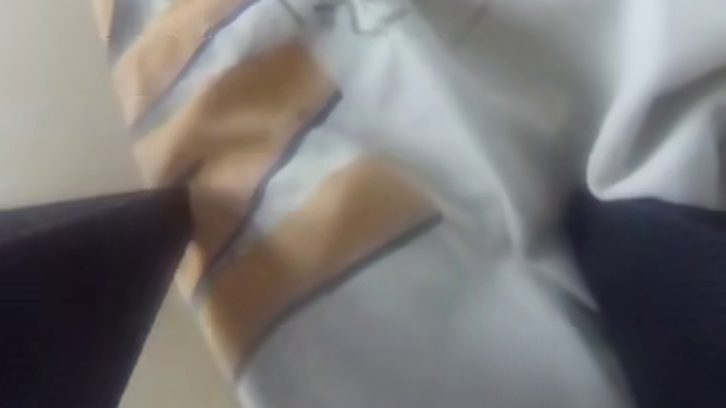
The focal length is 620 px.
Next: the spot at (428,325) or the spot at (38,121), which is closer to the camera? Answer: The spot at (428,325).
Identify whichever of the spot at (631,399) and the spot at (2,181) lies farther from the camera. Answer: The spot at (2,181).
Could you estimate how far the spot at (365,42) is from the camera? Answer: 0.100 m.
What's the distance to the spot at (483,390) from the camera position? Answer: 0.092 m.
